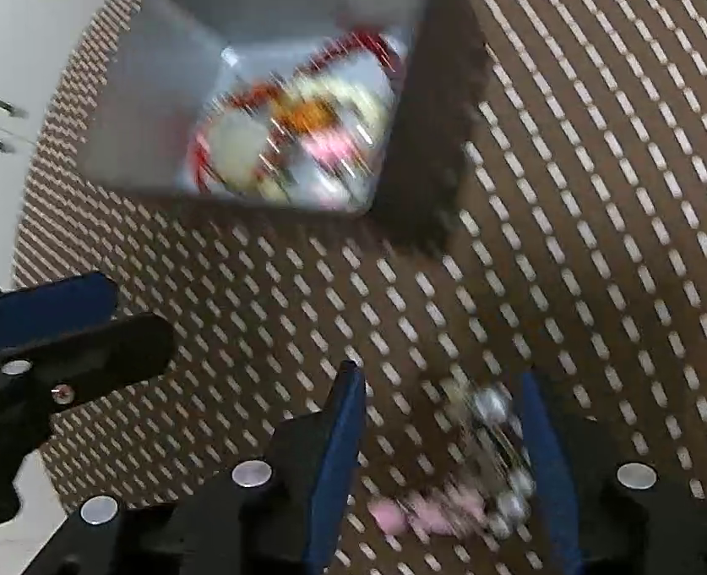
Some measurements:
depth from camera for pixel [405, 4]
Answer in cm. Say it as you would aloud.
Answer: Seventeen centimetres
Compare pixel [352, 559] with pixel [346, 451]: which one is closer to the camera?
Answer: Pixel [346, 451]
Verify: pixel [150, 143] has smaller depth from the camera than pixel [655, 200]. (yes/no)
Answer: No
Is the camera closer to pixel [271, 229] than to pixel [696, 314]? (yes/no)
Answer: No
